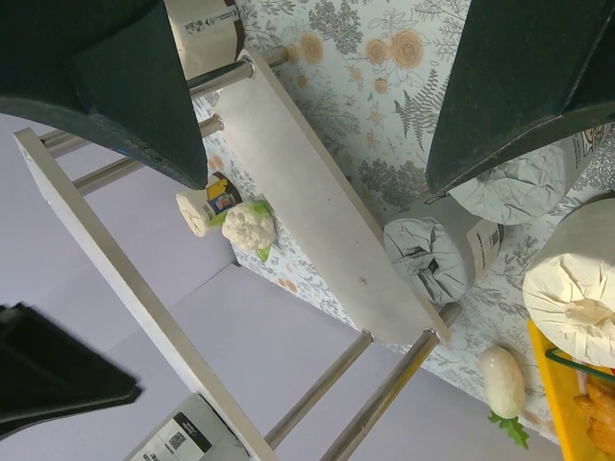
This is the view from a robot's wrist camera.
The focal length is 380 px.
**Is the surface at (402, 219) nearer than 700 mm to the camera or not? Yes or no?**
yes

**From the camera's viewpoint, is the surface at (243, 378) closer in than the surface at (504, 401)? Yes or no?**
no

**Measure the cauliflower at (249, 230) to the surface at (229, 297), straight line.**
Around 340 mm, point to point.

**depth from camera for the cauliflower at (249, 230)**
Estimated at 806 mm.

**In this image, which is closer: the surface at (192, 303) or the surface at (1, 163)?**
Closer: the surface at (1, 163)

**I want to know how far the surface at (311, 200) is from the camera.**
The surface at (311, 200) sits about 576 mm away.

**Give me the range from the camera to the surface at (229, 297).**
Close to 1067 mm.

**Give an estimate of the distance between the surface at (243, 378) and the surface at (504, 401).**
They're about 535 mm apart.

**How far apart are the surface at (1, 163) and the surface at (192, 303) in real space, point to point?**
roughly 558 mm

